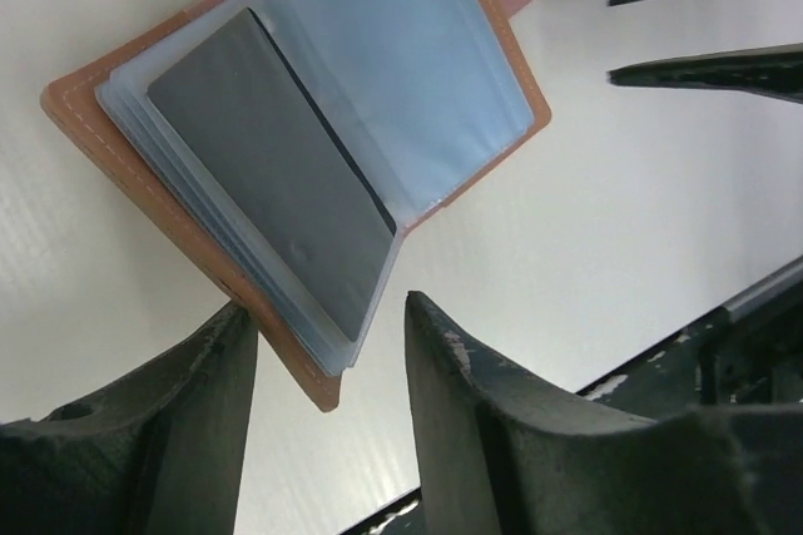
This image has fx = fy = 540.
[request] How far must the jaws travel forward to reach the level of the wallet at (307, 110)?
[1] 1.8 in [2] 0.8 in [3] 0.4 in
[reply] [1]
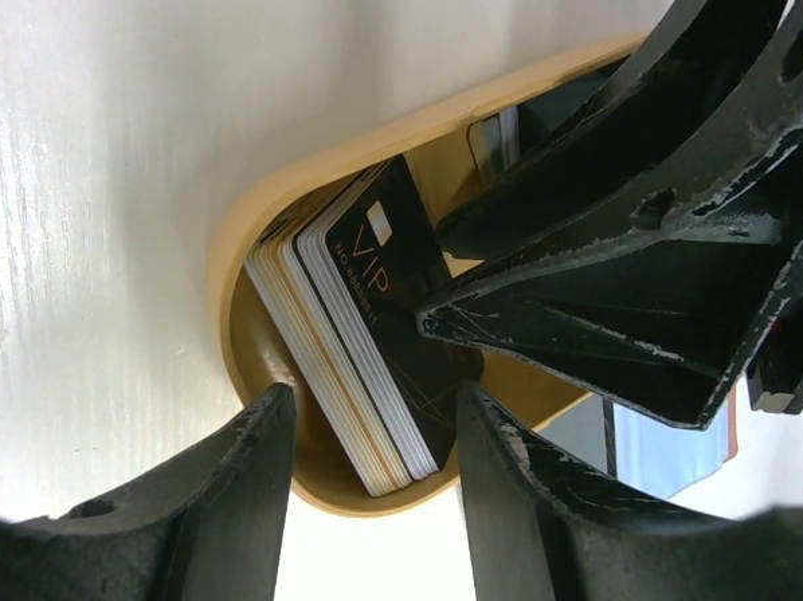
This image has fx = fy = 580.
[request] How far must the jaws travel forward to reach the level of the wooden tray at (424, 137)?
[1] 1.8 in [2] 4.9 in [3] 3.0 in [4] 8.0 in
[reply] [1]
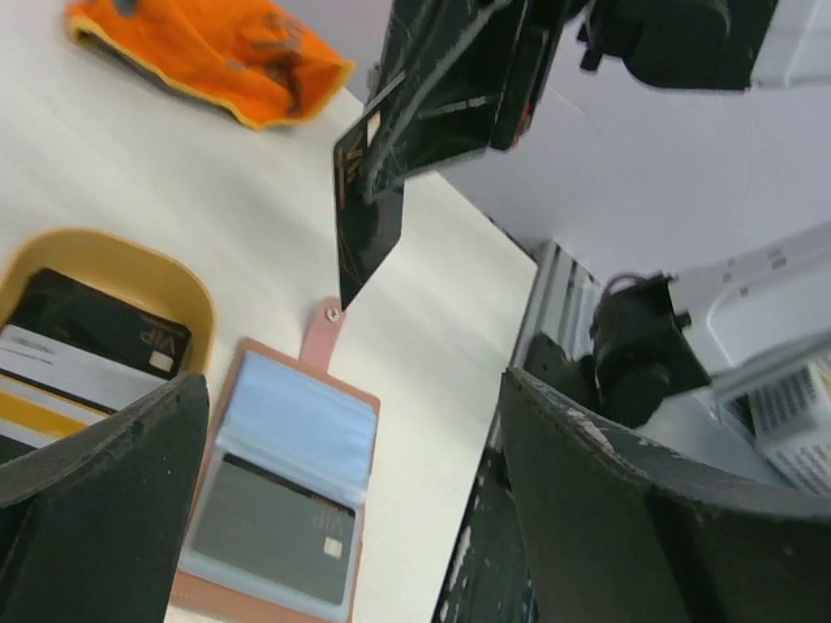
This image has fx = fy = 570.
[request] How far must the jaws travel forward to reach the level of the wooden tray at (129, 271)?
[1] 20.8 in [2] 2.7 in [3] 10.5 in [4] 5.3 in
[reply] [4]
